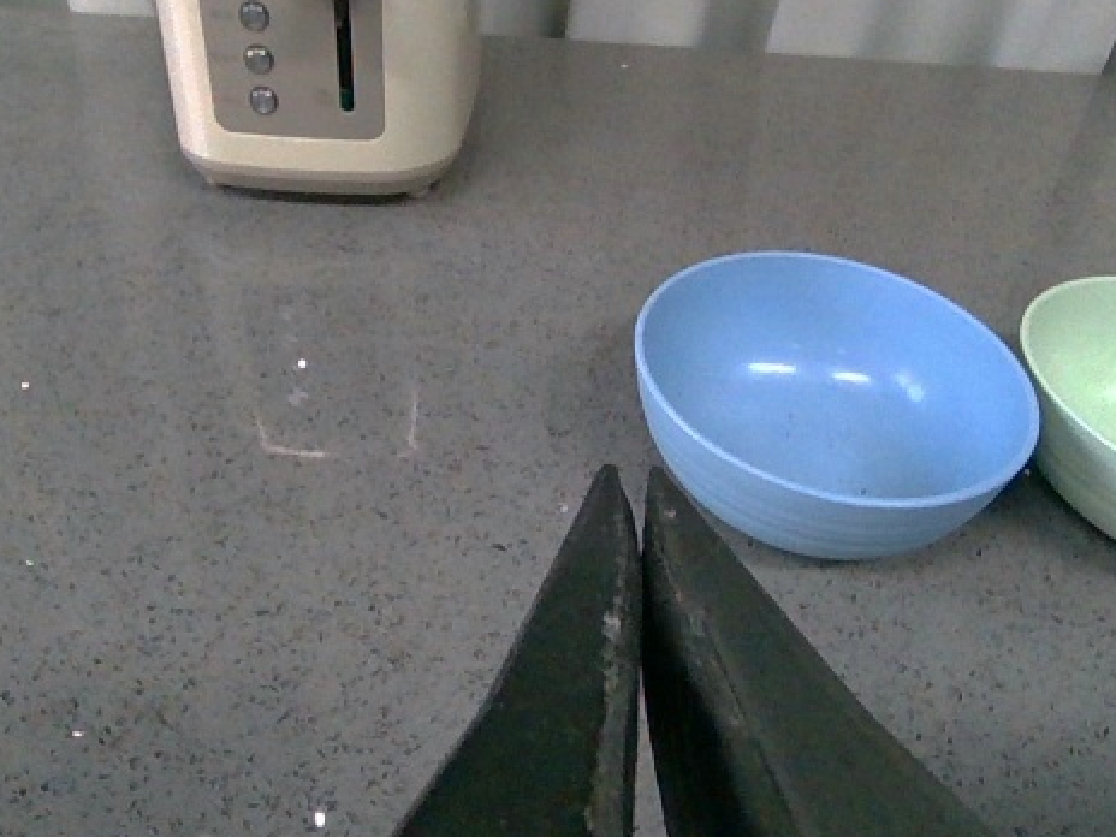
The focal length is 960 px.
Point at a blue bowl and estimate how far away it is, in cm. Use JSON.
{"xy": [830, 405], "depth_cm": 36.7}
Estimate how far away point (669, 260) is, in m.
0.474
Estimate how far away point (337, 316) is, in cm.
42.3
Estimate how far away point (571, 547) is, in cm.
8.5
